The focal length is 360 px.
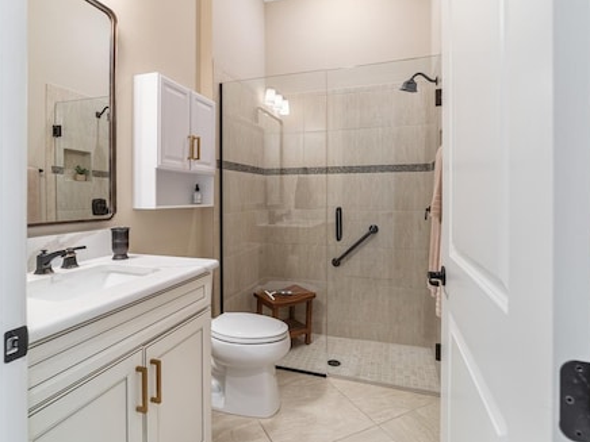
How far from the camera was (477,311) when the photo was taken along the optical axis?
28.6 inches

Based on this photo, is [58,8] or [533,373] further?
[58,8]

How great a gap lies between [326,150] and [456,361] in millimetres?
2176

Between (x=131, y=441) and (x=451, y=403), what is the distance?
0.91 meters

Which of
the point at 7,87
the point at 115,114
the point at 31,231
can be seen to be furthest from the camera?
the point at 115,114

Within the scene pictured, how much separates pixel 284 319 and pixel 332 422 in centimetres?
107

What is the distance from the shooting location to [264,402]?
1.95 meters

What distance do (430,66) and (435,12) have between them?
1.14 ft

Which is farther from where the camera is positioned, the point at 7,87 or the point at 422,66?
the point at 422,66

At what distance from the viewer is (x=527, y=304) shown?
0.48 m

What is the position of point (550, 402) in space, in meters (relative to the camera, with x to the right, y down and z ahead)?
(0.29, 0.20, 0.44)

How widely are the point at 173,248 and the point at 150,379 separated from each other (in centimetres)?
100

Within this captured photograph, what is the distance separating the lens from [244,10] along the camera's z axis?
8.98ft

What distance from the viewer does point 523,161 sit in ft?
1.60

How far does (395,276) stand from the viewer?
2827mm

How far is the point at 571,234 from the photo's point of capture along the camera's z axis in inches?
16.0

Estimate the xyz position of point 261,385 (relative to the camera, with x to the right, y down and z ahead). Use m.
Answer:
(-0.18, 0.85, 1.95)

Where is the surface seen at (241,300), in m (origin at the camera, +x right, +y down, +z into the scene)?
(-0.41, 0.59, 2.78)

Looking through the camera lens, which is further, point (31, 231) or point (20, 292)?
point (31, 231)

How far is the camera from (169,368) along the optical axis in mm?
1261

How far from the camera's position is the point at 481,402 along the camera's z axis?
70cm

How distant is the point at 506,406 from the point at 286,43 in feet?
10.4

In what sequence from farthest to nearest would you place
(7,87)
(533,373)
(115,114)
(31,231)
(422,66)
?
(422,66), (115,114), (31,231), (7,87), (533,373)
